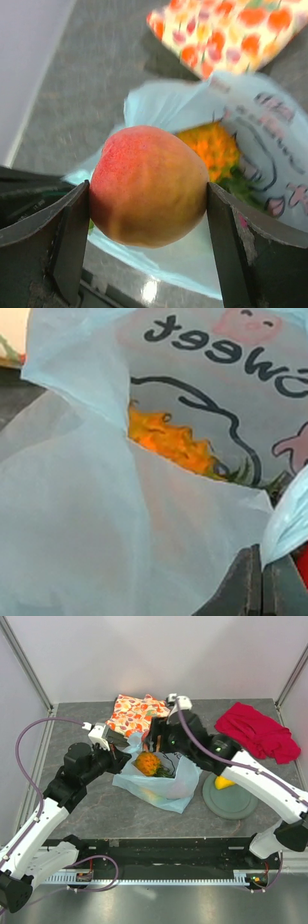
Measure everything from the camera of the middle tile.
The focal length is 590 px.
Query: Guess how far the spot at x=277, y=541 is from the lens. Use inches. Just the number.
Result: 5.1
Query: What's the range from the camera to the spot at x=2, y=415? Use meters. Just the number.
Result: 0.428
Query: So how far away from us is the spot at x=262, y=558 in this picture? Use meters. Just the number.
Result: 0.132
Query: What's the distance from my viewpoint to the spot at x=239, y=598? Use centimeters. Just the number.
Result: 10.8
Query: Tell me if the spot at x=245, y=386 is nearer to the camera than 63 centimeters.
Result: yes
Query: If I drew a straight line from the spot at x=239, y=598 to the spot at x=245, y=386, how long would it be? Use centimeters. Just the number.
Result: 30.4
